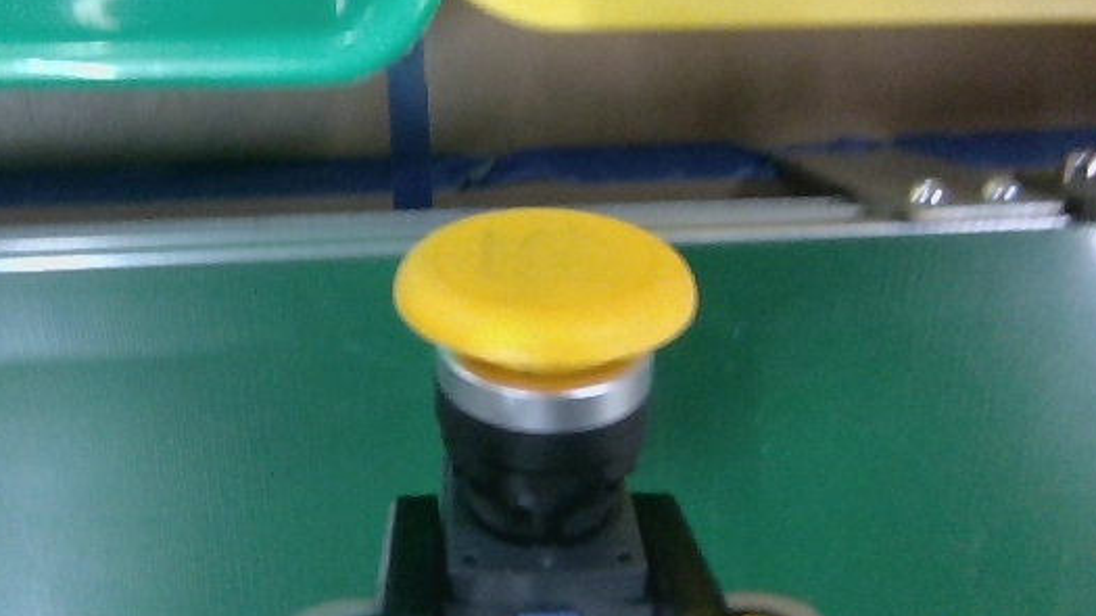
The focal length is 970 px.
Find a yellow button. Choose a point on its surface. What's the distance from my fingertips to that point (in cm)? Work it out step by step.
Where the fingertips would meet: pixel (532, 554), depth ~ 16.0 cm
Yellow button: pixel (556, 293), depth ~ 12.9 cm
Forward = object depth - fingertip depth = 12.9 - 16.0 = -3.1 cm
Right of the fingertips ~ 0.1 cm
Down from the fingertips ~ -4.6 cm
Straight-line distance = sqrt(forward**2 + right**2 + down**2) = sqrt((-3.1)**2 + 0.1**2 + (-4.6)**2) = 5.5 cm
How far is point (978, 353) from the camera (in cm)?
19.0
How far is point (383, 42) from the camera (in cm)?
20.7
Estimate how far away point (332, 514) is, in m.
0.196
